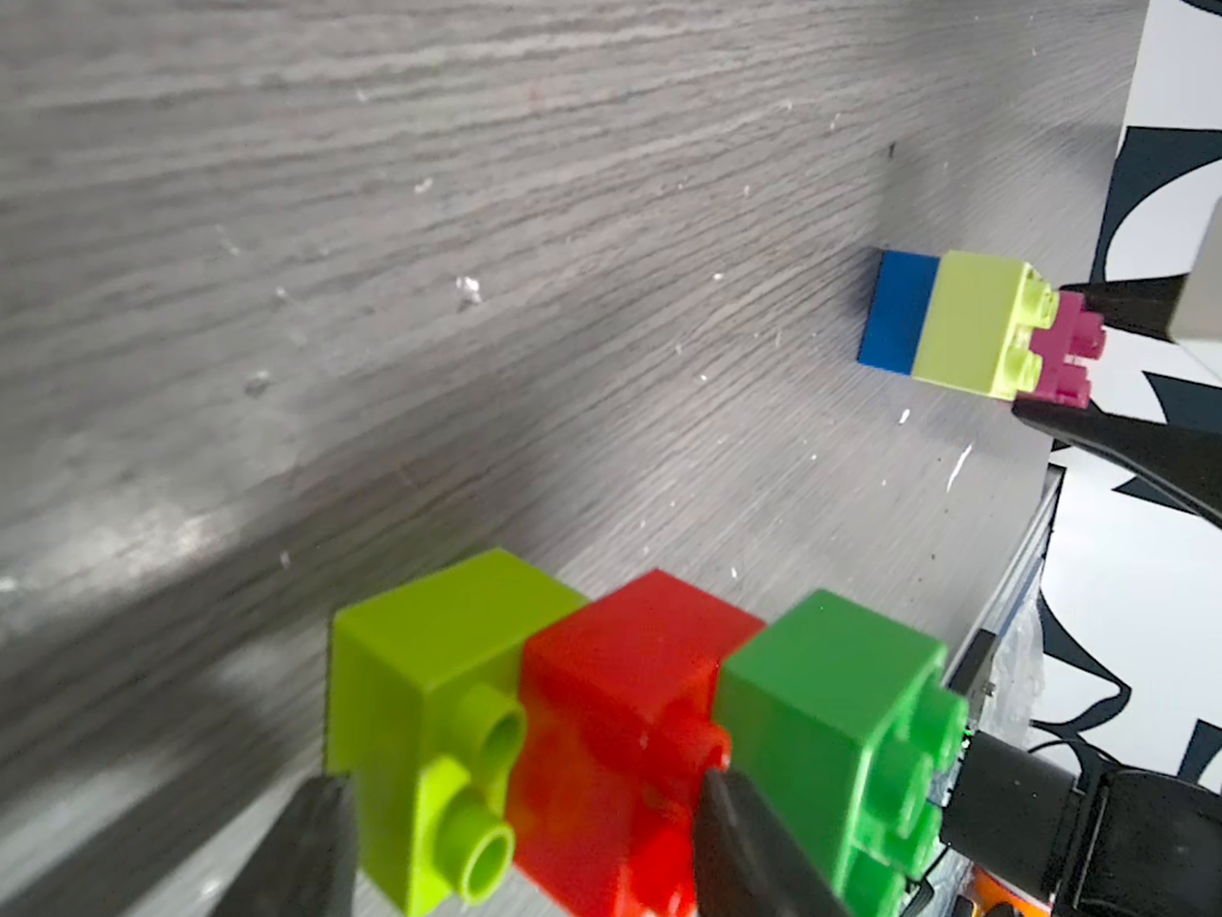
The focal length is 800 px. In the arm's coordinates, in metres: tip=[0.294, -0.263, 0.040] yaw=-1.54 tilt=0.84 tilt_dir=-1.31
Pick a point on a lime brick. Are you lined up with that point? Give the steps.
Lime brick: pixel (432, 673)
Spot straight below the gripper: (508, 821)
Gap right in the image ≈ -0.005 m
Gap up in the image ≈ 0.019 m
Image right, in the arm's axes = (cos(yaw), sin(yaw)) = (cos(-1.54), sin(-1.54)) = (0.031, -1.000)
Image up, in the arm's axes = (-sin(yaw), cos(yaw)) = (1.000, 0.031)
Move = gap right × image right + gap up × image up = -0.005 × (0.031, -1.000) + 0.019 × (1.000, 0.031) = (0.019, 0.006) m
Goal = tip + move = (0.294, -0.263) + (0.019, 0.006) = (0.313, -0.257) m
Distance to move = √(0.019² + 0.006²) = 0.01992 m
Lined up (within 0.02 m)? 0.01992 < 0.02, so yes
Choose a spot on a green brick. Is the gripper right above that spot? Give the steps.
Green brick: pixel (826, 686)
Spot straight below the gripper: (508, 821)
Gap right in the image ≈ 0.029 m
Gap up in the image ≈ 0.014 m
Image right, in the arm's axes = (cos(yaw), sin(yaw)) = (cos(-1.54), sin(-1.54)) = (0.031, -1.000)
Image up, in the arm's axes = (-sin(yaw), cos(yaw)) = (1.000, 0.031)
Move = gap right × image right + gap up × image up = 0.029 × (0.031, -1.000) + 0.014 × (1.000, 0.031) = (0.015, -0.029) m
Goal = tip + move = (0.294, -0.263) + (0.015, -0.029) = (0.309, -0.292) m
Distance to move = √(0.015² + (-0.029)²) = 0.033 m
Lined up (within 0.02 m)? 0.033 ≥ 0.02, so no
